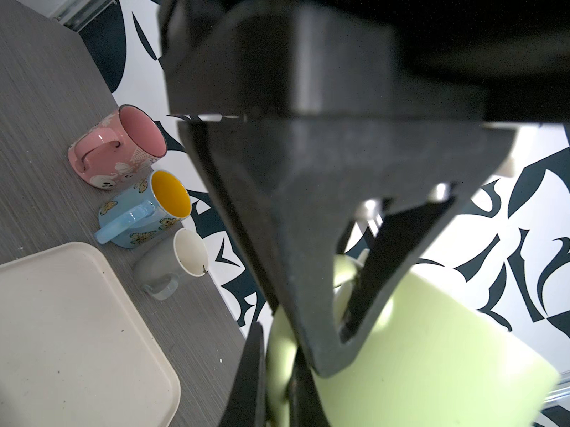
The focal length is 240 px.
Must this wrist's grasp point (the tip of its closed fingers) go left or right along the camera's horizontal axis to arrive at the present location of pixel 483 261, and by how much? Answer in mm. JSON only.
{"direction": "right", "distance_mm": 448}

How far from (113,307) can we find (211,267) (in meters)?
0.276

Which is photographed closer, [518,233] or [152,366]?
[152,366]

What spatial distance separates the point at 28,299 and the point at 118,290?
0.317 feet

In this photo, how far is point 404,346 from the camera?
86 millimetres

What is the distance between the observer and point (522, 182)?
49.0 centimetres

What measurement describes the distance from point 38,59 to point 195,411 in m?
0.613

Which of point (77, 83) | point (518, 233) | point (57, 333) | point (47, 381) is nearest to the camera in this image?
point (47, 381)

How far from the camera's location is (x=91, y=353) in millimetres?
304

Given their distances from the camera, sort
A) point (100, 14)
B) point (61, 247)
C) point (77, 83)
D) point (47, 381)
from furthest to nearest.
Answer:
point (100, 14)
point (77, 83)
point (61, 247)
point (47, 381)

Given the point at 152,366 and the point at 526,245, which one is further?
the point at 526,245

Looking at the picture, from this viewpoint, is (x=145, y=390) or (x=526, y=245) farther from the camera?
(x=526, y=245)

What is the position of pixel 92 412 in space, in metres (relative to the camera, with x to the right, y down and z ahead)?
(-0.221, 0.214, 0.280)

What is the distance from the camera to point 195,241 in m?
0.425

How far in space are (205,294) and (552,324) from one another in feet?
2.657

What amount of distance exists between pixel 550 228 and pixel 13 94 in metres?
0.998

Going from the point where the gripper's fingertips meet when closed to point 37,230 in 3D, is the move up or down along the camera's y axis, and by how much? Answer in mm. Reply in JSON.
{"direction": "up", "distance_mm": 32}

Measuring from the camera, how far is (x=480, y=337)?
8.2cm

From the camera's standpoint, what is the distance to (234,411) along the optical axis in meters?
0.066

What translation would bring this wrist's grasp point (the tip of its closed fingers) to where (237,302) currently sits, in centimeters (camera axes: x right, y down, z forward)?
(-12.9, 16.7, 53.8)

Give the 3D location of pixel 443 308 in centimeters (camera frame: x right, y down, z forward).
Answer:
(5.8, 3.2, 8.5)

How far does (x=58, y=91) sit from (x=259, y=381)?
57.6cm

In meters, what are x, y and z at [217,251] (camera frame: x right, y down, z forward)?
(-0.170, 0.090, 0.614)

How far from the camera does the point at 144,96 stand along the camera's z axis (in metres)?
0.574

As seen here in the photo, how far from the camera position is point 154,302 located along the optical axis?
1.366 feet

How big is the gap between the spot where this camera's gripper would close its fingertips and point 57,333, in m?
0.334

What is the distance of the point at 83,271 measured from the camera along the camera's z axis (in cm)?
33.5
